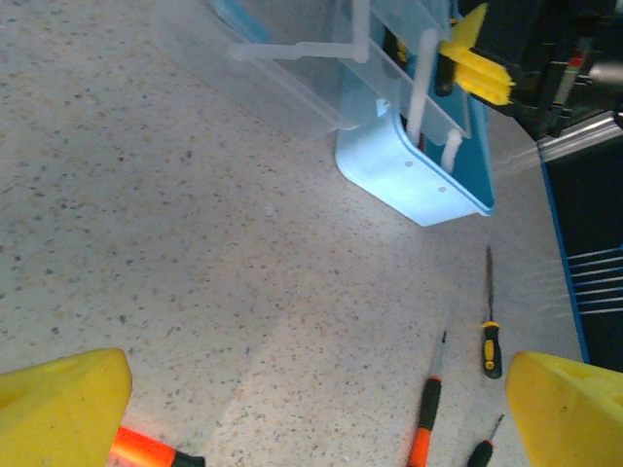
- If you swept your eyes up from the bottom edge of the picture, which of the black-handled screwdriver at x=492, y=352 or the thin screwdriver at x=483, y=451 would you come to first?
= the thin screwdriver
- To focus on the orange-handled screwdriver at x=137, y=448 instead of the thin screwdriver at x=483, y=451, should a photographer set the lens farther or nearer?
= nearer
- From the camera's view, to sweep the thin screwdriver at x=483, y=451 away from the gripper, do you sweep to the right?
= yes
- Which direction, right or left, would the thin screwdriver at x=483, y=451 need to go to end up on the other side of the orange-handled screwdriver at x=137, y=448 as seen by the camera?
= left
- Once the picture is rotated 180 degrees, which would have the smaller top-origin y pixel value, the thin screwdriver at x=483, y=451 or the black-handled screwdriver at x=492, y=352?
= the thin screwdriver
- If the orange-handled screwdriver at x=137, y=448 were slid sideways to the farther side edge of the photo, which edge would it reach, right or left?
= right
